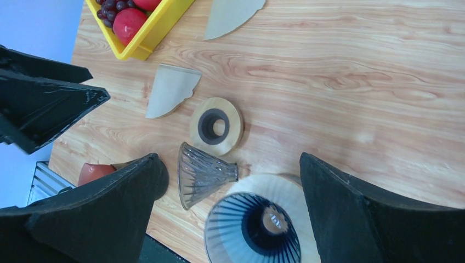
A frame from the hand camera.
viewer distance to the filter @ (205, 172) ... 355 millimetres
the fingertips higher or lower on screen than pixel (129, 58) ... Lower
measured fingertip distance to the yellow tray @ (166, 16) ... 399 millimetres
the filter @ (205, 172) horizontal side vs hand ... Left
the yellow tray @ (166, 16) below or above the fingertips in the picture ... Above
